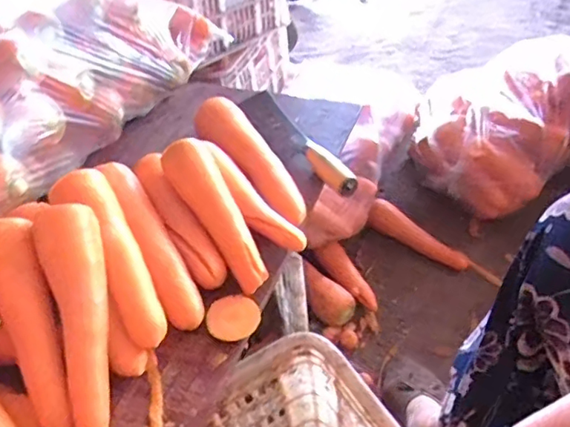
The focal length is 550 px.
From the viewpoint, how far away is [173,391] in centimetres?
50.4

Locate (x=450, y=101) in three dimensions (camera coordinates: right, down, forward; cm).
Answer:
(30.3, -20.5, 100.3)

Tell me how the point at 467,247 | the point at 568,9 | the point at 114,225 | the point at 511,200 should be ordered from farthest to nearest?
the point at 568,9, the point at 467,247, the point at 511,200, the point at 114,225

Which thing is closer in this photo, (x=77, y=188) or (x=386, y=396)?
(x=77, y=188)

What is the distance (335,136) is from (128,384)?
0.416 meters

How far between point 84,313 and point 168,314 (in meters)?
0.084

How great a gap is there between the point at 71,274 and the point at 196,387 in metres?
0.153

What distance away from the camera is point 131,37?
706mm

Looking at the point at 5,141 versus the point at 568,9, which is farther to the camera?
the point at 568,9

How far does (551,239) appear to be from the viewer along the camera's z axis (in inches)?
19.20

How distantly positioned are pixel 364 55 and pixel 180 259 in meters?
1.103

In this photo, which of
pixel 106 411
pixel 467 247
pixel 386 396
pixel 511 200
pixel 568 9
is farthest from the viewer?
pixel 568 9

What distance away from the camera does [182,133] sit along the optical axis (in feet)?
2.572

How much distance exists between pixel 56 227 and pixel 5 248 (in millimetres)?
46

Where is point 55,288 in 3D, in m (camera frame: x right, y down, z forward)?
(-0.206, 0.067, 0.493)

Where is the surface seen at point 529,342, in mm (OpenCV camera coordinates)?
(230, 121, 516)

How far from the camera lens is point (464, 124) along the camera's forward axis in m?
0.958

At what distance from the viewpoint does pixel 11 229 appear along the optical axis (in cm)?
49.5

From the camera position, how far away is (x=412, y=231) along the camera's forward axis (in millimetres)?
1034

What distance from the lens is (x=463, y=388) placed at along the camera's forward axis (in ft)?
2.009

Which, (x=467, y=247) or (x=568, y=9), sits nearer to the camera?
(x=467, y=247)

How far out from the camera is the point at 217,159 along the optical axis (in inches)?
24.95

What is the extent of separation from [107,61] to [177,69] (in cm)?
10.3
